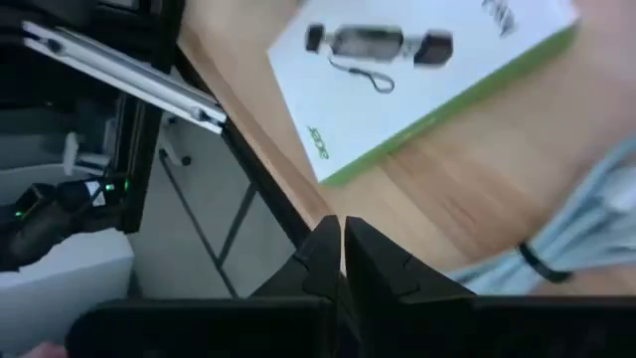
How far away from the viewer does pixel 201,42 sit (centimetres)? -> 27.4
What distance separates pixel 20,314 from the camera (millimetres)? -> 2988
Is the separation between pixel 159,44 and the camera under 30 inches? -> Yes.
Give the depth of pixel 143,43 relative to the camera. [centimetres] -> 28.8
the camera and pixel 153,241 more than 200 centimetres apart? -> Yes.
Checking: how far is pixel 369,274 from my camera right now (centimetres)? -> 7.7
